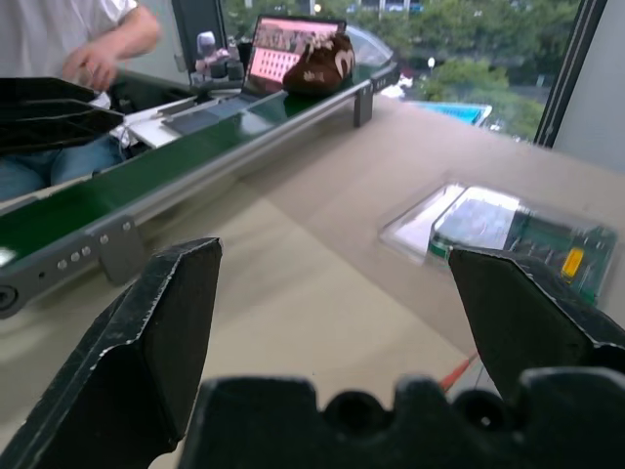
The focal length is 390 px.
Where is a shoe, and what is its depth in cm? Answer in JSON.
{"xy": [326, 63], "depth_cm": 57.0}
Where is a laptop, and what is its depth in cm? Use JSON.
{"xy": [280, 36], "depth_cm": 88.2}
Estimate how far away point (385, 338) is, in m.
0.314
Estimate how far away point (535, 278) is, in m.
0.071
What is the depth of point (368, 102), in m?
0.656
